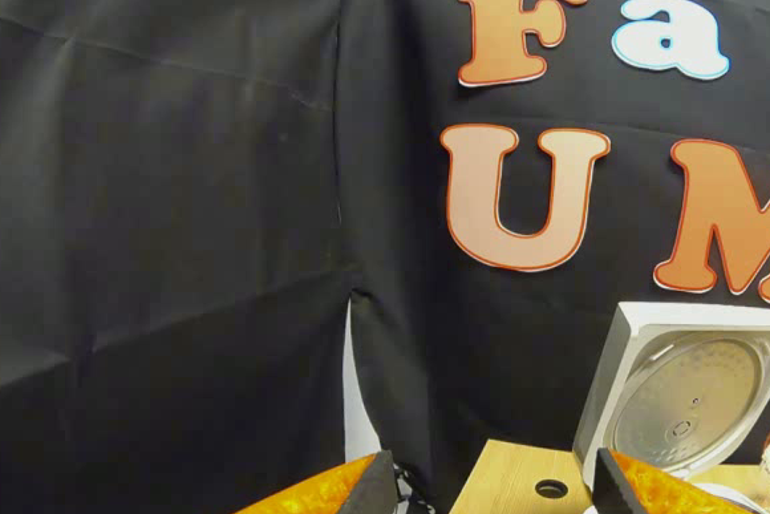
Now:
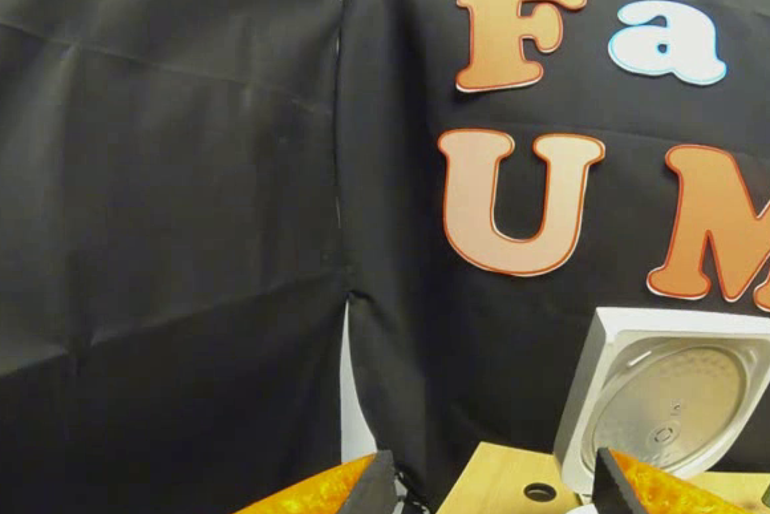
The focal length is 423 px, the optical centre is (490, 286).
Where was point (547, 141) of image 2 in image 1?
[552, 136]
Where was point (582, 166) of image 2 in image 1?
[587, 161]
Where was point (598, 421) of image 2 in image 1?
[619, 415]
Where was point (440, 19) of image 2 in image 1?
[440, 13]
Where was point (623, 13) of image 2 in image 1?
[625, 8]
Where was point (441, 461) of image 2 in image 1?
[446, 459]
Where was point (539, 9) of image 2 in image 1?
[541, 4]
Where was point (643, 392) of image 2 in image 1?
[663, 385]
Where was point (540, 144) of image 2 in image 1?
[545, 138]
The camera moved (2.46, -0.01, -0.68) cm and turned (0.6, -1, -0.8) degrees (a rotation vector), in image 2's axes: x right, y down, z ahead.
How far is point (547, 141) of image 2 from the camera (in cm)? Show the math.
Match in image 1: (552, 136)
Lens distortion: too large to triangulate
Estimated depth ≈ 74.7 cm
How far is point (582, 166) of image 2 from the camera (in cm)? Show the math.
Match in image 1: (587, 161)
Lens distortion: too large to triangulate
Estimated depth ≈ 73.4 cm
